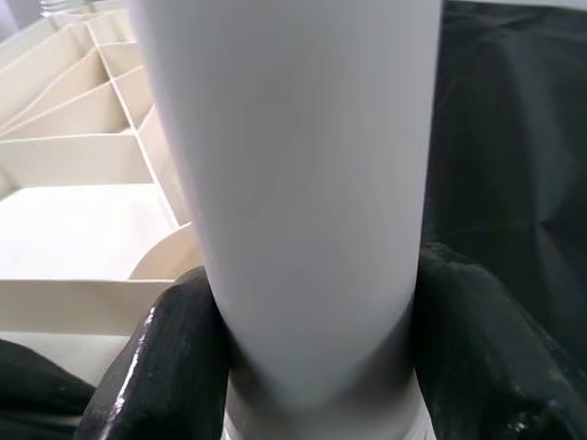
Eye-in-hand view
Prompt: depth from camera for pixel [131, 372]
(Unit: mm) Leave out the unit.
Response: 59

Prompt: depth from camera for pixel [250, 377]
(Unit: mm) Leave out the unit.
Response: 77

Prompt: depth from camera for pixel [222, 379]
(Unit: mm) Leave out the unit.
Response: 73

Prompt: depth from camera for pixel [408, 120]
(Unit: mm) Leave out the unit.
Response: 59

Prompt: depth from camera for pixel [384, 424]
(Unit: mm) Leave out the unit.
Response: 81

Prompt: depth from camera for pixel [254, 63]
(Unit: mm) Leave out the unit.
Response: 53

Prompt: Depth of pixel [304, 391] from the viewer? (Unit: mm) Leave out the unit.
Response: 74

